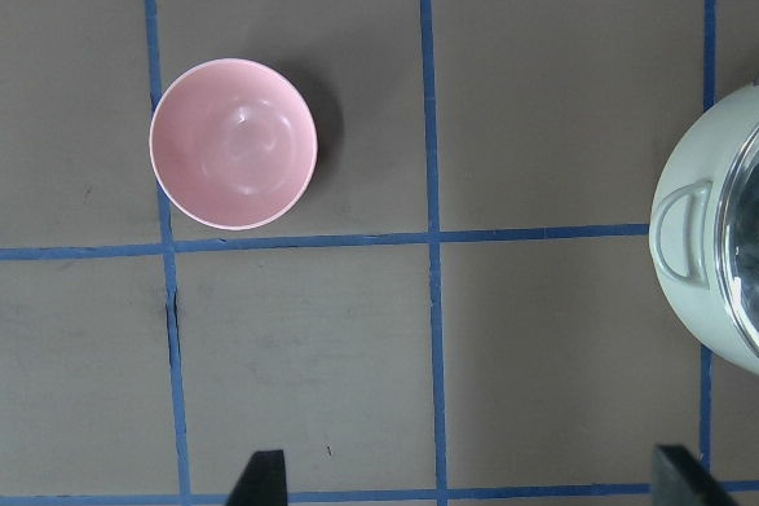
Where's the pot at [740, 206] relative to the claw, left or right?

right

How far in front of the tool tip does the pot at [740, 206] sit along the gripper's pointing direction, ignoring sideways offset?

approximately 23.7 cm

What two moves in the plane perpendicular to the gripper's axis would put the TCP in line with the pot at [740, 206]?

19.9 cm to the right, 5.9 cm up

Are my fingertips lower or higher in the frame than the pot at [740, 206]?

lower

